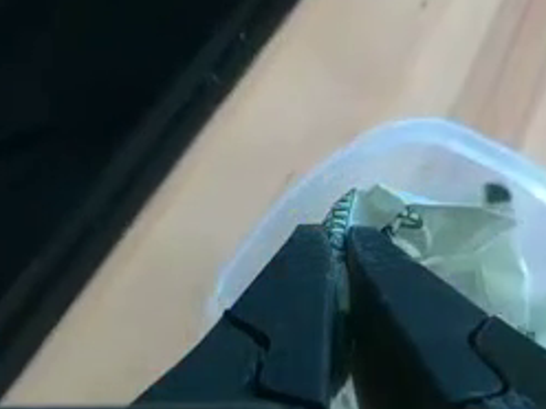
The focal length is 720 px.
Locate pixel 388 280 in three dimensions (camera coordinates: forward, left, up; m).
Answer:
(0.088, -0.014, -0.009)

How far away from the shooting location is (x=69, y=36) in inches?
18.65

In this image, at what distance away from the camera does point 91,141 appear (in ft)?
1.46

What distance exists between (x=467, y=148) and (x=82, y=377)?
12.1cm

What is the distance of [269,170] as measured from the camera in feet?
0.77

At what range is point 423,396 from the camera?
0.237 ft

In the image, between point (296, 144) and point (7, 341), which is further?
point (296, 144)

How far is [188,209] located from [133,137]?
36 millimetres

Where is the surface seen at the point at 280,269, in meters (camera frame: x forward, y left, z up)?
(0.090, -0.001, -0.008)

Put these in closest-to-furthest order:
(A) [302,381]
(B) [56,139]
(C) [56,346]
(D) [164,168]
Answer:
(A) [302,381] → (C) [56,346] → (D) [164,168] → (B) [56,139]

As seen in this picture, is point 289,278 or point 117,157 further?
point 117,157

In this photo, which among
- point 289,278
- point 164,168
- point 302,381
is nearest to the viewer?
point 302,381

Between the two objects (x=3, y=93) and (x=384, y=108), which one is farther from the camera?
(x=3, y=93)

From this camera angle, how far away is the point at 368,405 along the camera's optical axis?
0.09 meters

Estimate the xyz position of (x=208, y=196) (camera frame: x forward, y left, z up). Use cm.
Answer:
(23.1, 2.1, 0.3)

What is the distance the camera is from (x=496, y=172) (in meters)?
0.17

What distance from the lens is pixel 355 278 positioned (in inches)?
3.75

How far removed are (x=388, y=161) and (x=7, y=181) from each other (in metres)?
0.32

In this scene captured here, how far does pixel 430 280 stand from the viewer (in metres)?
0.09

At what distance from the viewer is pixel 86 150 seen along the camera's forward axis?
1.448 ft

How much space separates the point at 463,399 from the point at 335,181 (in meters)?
0.11
